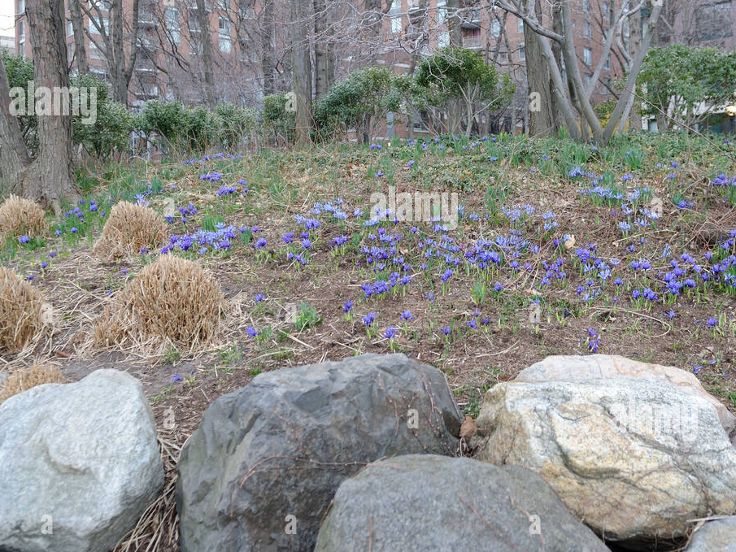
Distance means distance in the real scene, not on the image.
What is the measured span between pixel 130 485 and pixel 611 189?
15.2ft

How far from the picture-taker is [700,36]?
94.6ft

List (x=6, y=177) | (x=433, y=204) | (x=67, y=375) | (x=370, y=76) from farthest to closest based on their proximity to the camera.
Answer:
(x=370, y=76), (x=6, y=177), (x=433, y=204), (x=67, y=375)

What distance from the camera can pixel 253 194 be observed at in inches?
265

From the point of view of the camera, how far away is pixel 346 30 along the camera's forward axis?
26.3ft

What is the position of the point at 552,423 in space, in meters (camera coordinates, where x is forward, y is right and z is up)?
(2.61, 0.77, -0.61)

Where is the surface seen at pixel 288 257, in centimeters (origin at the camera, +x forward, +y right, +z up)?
(500, -62, 15)

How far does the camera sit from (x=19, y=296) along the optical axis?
13.7 feet

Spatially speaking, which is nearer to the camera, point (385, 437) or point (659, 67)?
point (385, 437)

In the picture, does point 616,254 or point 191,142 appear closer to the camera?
point 616,254

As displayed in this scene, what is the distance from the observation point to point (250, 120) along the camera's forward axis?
37.4 feet

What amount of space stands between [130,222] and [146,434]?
10.2 feet

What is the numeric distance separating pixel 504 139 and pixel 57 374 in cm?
603

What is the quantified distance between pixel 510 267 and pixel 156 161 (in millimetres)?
6927

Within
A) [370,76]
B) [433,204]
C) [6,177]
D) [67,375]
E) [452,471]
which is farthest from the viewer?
[370,76]

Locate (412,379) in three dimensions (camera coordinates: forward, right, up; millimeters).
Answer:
(2828, 203, -458)

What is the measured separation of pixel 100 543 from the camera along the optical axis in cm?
252

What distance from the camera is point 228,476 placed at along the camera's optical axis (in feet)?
8.06

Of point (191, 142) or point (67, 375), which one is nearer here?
point (67, 375)

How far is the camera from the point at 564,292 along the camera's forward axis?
4.36 meters

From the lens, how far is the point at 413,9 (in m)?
8.13

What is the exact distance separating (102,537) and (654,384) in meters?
2.35

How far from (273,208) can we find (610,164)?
3575 mm
